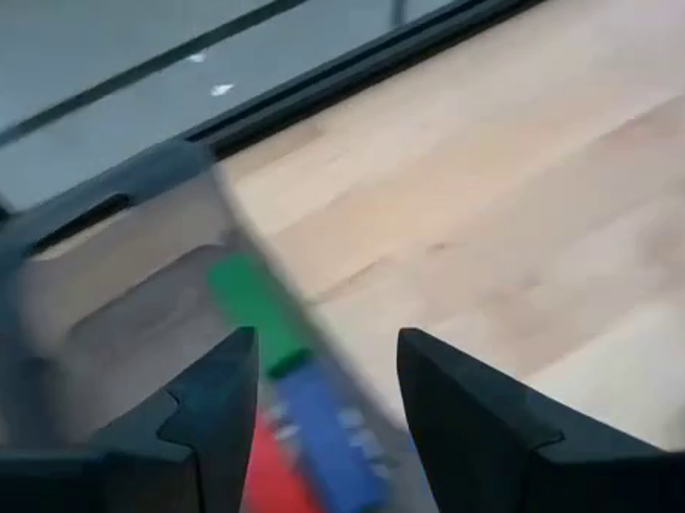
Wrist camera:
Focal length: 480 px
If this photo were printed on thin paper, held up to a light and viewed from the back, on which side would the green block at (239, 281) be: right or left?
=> right
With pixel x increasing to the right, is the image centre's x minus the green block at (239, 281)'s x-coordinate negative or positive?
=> positive
